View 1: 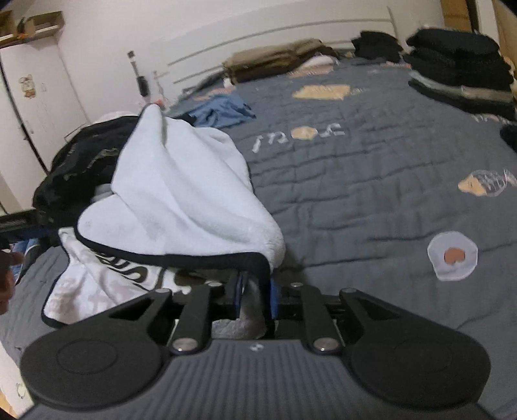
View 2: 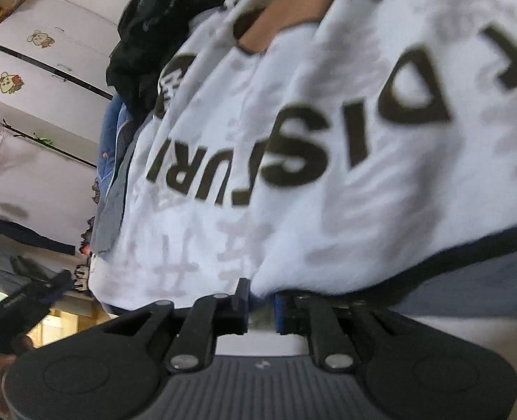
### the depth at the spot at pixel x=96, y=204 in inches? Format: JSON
{"value_in": 75.0}

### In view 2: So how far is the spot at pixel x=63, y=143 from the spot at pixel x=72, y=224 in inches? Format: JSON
{"value_in": 25.7}

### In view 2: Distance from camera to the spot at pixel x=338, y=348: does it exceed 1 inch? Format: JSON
{"value": true}

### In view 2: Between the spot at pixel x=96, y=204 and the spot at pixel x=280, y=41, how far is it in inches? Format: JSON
{"value_in": 85.6}

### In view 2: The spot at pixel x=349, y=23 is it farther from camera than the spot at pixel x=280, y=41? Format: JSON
{"value": false}

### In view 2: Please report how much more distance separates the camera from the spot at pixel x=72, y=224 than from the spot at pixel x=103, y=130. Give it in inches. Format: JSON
{"value_in": 48.8}

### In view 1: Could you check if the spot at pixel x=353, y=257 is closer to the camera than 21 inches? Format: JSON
{"value": true}

